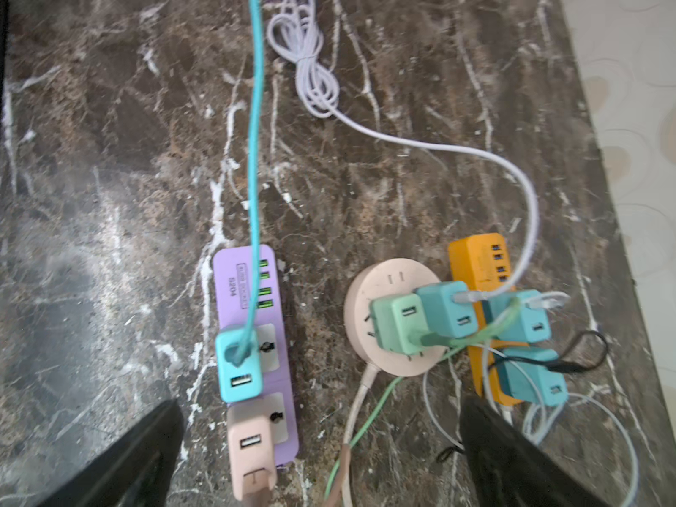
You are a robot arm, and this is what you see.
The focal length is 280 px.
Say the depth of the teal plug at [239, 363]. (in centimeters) The camera is 16.9 cm from the teal plug at [239, 363].
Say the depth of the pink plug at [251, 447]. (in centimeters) The camera is 16.6 cm from the pink plug at [251, 447].
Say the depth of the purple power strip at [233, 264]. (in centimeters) The camera is 22.3 cm from the purple power strip at [233, 264].
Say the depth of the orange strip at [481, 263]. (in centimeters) The camera is 30.3 cm from the orange strip at [481, 263].
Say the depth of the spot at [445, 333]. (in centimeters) The camera is 23.6 cm from the spot at [445, 333].
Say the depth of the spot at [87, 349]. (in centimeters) The camera is 20.8 cm from the spot at [87, 349].
